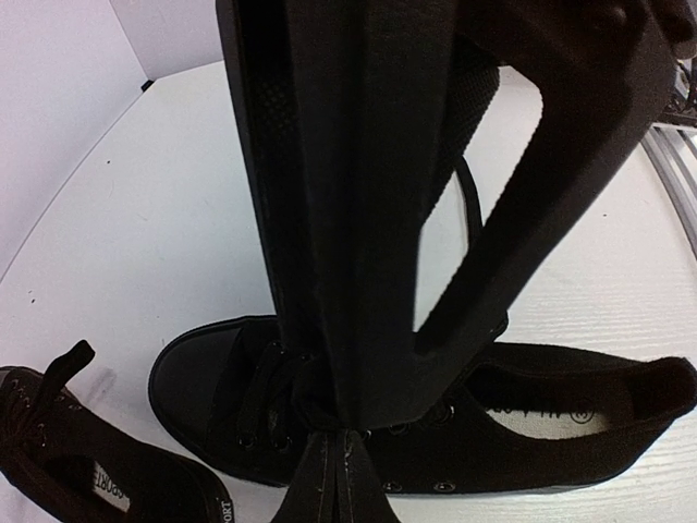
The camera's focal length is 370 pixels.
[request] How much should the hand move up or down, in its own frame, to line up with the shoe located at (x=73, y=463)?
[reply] It's 6.9 cm down.
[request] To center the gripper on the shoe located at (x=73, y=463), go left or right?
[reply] Pretty sure it's left.
